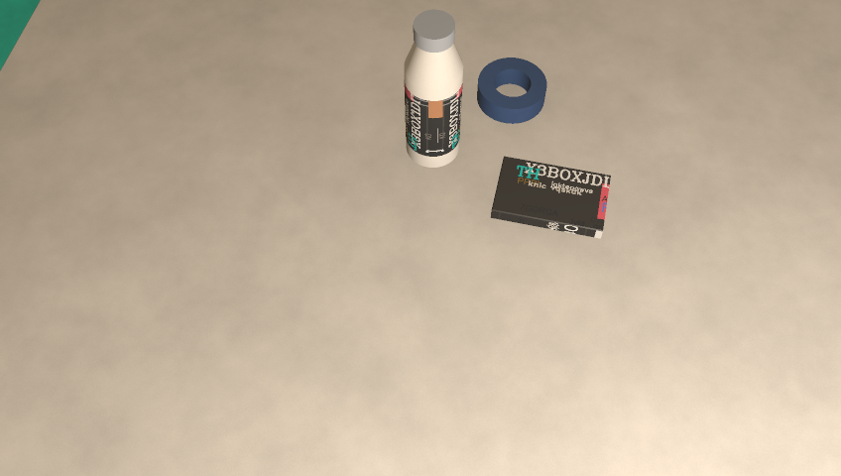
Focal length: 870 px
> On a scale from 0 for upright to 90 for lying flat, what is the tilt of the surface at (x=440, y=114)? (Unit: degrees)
0
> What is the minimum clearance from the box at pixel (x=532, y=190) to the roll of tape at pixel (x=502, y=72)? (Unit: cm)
4.4
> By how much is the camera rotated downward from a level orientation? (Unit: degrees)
58
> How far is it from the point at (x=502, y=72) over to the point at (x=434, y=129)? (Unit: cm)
11.4
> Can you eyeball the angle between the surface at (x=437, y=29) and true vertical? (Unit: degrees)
90
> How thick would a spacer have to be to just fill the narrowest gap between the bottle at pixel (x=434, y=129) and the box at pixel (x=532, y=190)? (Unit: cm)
3.9
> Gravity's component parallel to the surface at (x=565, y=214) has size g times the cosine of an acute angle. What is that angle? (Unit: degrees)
90
